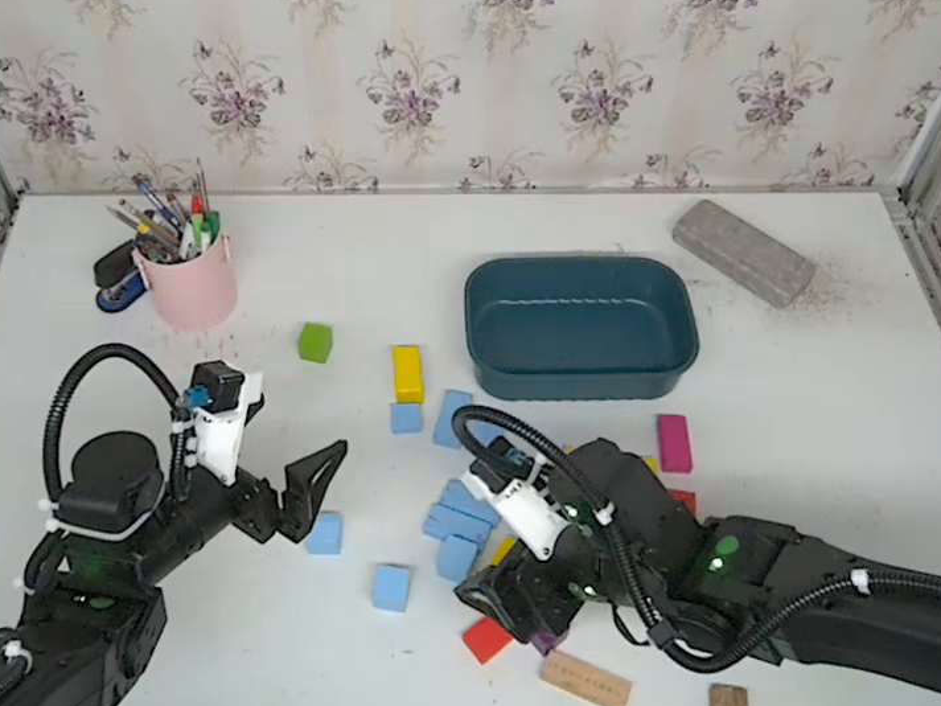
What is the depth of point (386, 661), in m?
0.865
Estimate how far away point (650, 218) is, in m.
1.221
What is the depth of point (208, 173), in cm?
122.7
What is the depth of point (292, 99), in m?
1.161
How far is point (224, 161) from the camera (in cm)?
122.0
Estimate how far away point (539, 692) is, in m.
0.845
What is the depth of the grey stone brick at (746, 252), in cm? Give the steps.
Edge pixels: (684, 216), (808, 289)
True span ≈ 16.5 cm
Span in pixels = √((808 − 684)² + (289 − 216)²) = 144 px
Focal length ≈ 970 px
Distance = focal length × true span / span in pixels = 970 × 16.5 / 144 = 111.1 cm
